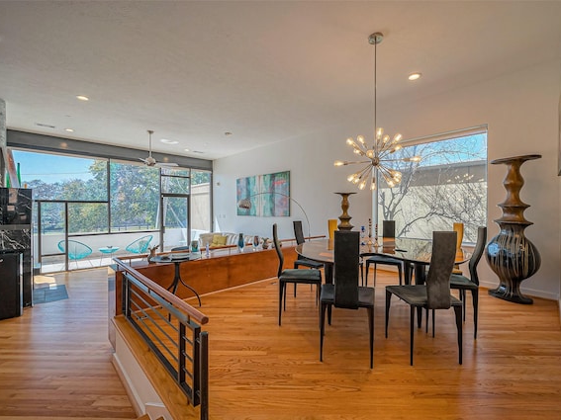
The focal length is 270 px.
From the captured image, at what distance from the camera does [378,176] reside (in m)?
5.17

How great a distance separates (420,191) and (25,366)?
5493mm

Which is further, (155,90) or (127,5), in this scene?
(155,90)

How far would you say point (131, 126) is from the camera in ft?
18.9

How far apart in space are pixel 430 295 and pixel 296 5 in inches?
105

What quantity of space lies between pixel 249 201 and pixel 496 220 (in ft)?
19.2

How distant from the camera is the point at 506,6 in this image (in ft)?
7.48

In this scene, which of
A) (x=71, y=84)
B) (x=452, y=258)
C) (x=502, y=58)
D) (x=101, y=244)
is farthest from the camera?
(x=101, y=244)

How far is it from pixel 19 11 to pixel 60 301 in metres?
3.70

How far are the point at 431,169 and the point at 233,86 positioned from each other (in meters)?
3.47

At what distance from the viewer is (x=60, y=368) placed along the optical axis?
2.50 m

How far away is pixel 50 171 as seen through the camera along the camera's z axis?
20.6 feet

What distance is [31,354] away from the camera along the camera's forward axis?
2.73 metres

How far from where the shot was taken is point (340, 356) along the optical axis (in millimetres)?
2230

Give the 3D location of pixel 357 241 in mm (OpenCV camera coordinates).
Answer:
(633, 257, 2180)

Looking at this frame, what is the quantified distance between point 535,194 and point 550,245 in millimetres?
670

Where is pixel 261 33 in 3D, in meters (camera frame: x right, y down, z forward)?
(-0.18, -1.75, 2.68)

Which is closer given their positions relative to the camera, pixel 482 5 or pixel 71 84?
pixel 482 5

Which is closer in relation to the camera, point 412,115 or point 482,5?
point 482,5

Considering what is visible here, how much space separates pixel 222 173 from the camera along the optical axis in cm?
896

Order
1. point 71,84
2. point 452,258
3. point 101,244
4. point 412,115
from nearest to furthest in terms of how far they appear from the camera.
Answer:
point 452,258
point 71,84
point 412,115
point 101,244

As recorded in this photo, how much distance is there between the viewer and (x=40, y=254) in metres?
6.05

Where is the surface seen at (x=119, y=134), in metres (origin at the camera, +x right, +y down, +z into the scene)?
(-3.69, -1.73, 6.34)
